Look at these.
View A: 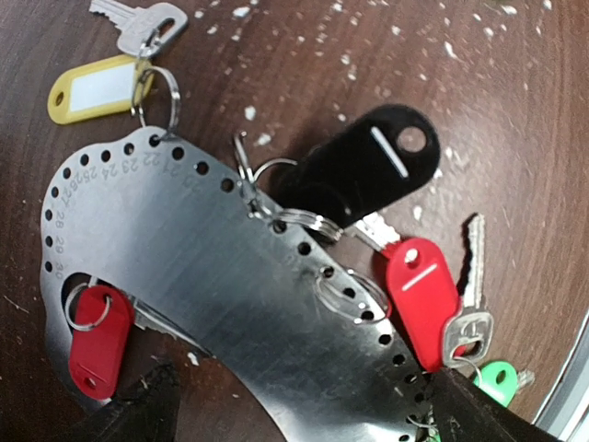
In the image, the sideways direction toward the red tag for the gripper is left.
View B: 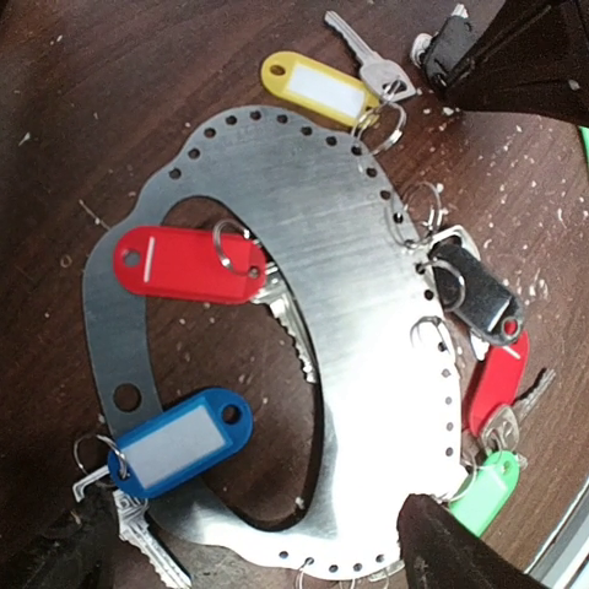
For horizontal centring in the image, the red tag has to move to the right.
